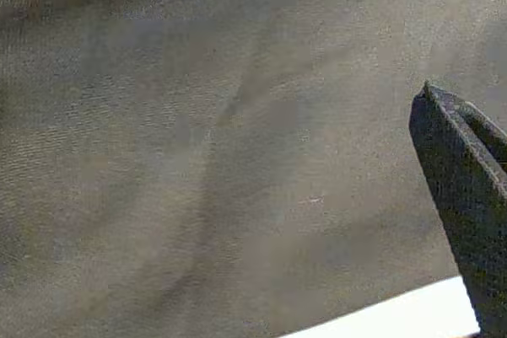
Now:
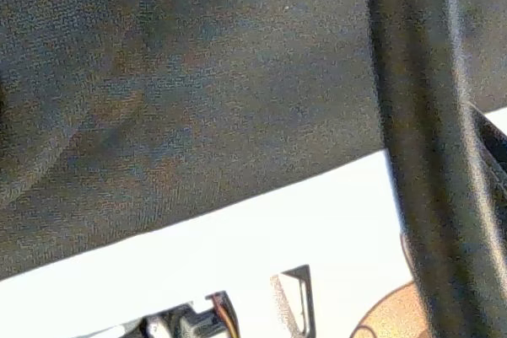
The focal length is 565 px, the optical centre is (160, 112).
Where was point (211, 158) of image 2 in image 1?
[244, 311]
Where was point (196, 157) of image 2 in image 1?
[232, 309]
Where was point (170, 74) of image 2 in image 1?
[222, 248]
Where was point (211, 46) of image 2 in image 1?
[255, 227]
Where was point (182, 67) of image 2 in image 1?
[232, 242]
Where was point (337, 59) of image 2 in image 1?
[351, 233]
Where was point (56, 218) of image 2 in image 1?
out of view
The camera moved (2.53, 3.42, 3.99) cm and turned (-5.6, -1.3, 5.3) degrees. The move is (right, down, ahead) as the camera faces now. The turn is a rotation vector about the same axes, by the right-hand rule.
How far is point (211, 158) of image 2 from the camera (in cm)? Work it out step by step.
Match in image 1: (244, 311)
Lens distortion: small
With the camera's turn undone = (244, 311) rotated by (5.6, 1.3, -5.3) degrees = (270, 243)
Shift in y = 243 − 158 = 85 px
Pixels from centre = 243 − 112 = 131 px
Depth = (focal length × move down − pixels from centre × move ahead) ÷ shift = (565 × 3.42 − 131 × 3.99) ÷ 85 = (1932.3 − 522.69) ÷ 85 = 1409.61 ÷ 85 = 16.6 cm
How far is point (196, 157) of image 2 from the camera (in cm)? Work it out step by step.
Match in image 1: (232, 309)
Lens distortion: small
With the camera's turn undone = (232, 309) rotated by (5.6, 1.3, -5.3) degrees = (258, 242)
Shift in y = 242 − 157 = 85 px
Pixels from centre = 242 − 112 = 130 px
Depth = (focal length × move down − pixels from centre × move ahead) ÷ shift = (565 × 3.42 − 130 × 3.99) ÷ 85 = (1932.3 − 518.7) ÷ 85 = 1413.6 ÷ 85 = 16.6 cm
